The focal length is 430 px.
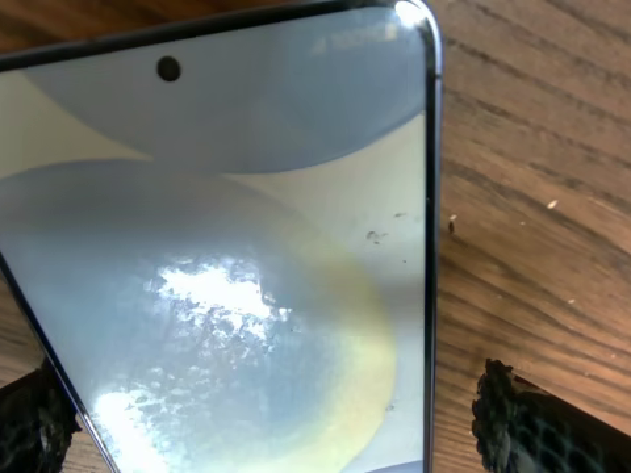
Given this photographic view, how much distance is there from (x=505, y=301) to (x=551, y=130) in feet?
0.122

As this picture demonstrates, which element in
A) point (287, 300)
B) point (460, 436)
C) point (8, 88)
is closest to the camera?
point (8, 88)

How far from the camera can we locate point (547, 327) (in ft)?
0.334

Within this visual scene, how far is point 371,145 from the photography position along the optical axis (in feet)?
0.229

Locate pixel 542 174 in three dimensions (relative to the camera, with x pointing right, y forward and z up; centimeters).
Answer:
(4.2, 8.3, 1.2)

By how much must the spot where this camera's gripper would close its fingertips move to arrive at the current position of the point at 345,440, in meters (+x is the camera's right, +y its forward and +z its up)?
(0.016, 0.008, -0.015)

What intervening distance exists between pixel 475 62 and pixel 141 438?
102 millimetres

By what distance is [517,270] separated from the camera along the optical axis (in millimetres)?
93

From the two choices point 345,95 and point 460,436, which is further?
point 460,436

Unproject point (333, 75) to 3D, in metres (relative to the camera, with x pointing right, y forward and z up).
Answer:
(0.002, 0.064, 0.024)

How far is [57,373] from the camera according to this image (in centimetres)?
8.4

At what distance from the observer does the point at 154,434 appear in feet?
0.308

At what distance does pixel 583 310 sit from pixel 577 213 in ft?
0.085

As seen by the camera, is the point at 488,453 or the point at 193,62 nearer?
the point at 193,62

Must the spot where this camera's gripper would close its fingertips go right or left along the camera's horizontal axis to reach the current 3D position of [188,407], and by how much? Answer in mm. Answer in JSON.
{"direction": "left", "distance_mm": 19}

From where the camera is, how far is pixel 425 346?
9.2cm

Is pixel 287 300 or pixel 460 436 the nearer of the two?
pixel 287 300

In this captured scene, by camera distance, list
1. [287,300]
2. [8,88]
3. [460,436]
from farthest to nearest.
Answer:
[460,436] → [287,300] → [8,88]

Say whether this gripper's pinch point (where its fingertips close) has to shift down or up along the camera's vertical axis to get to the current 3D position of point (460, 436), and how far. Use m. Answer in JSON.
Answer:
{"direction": "down", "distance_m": 0.020}

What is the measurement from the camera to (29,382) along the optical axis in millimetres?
76

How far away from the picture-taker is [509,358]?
0.344ft

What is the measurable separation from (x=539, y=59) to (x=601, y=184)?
0.095ft

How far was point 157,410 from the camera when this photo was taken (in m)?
0.091

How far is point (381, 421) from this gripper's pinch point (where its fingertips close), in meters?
0.027

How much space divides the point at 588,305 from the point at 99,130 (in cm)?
10.6

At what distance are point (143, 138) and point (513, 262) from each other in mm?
76

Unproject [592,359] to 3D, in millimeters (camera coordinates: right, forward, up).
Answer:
(67, 108, -30)
